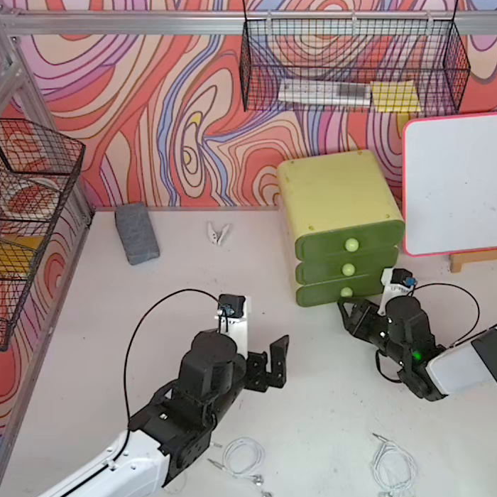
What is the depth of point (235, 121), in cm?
108.8
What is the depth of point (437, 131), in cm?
98.0
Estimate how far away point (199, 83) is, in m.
1.02
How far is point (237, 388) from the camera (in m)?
0.71
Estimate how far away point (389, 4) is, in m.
0.91
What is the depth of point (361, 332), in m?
0.93
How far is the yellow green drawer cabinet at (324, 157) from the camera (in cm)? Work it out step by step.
Endpoints: (278, 164), (369, 150)
Actual size ≈ 17.4 cm
Size in the image = √((369 - 278)² + (164 - 150)²) = 92 px
Focal length ≈ 520 px
Distance from the camera = focal length · actual size / size in the image = 520 · 17.4 / 92 = 98.3 cm
